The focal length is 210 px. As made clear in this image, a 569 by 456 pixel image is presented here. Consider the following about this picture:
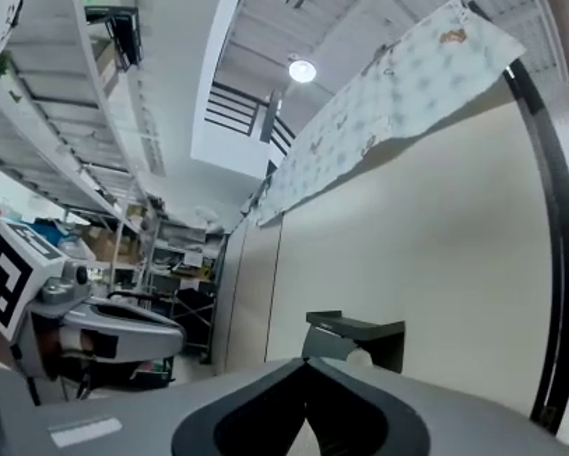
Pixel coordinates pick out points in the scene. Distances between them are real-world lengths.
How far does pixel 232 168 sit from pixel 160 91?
1.375 metres

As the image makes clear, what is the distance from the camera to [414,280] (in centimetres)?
30.7

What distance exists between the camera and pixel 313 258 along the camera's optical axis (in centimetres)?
63.5

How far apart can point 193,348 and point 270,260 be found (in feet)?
6.735

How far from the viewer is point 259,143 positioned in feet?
10.395

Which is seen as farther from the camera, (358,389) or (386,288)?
(386,288)

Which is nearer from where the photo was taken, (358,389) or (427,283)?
(358,389)

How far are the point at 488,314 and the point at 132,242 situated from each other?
284.5 centimetres

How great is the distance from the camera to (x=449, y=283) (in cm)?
24.9

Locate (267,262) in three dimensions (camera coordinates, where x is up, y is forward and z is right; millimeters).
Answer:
(-172, 1047, -86)

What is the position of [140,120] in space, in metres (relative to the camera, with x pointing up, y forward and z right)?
(1.457, 2.433, -1.930)

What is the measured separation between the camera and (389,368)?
0.956 feet

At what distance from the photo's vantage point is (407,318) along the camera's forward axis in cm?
29.7

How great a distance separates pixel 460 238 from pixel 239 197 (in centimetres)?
352.3

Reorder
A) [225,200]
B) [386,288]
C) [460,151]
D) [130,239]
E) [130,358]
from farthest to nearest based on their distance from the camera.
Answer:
[225,200] > [130,239] > [386,288] > [460,151] > [130,358]

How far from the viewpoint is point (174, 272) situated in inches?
123.73

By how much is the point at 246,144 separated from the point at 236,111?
2.362 ft

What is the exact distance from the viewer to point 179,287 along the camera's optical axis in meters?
3.114

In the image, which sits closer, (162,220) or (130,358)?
(130,358)

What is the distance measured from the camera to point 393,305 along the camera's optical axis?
1.089 feet

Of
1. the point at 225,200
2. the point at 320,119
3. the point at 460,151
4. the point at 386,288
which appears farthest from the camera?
the point at 225,200

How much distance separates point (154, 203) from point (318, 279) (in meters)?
2.954

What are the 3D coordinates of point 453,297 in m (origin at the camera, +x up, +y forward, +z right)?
(-0.096, 0.237, 0.245)
